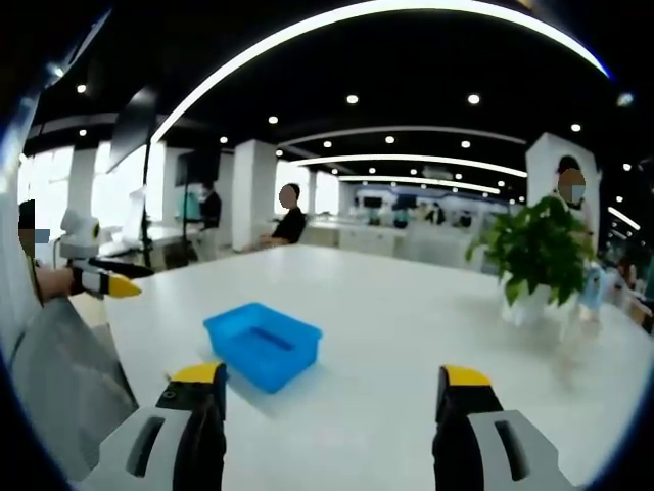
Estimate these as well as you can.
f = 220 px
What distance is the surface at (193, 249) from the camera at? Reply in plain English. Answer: The depth of the surface at (193, 249) is 2.06 meters.
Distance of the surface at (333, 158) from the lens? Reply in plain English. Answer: The distance between the lens and the surface at (333, 158) is 4.53 meters.
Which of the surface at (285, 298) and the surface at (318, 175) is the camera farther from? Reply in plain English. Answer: In this photo, of the surface at (285, 298) and the surface at (318, 175), the more distant one is the surface at (318, 175).
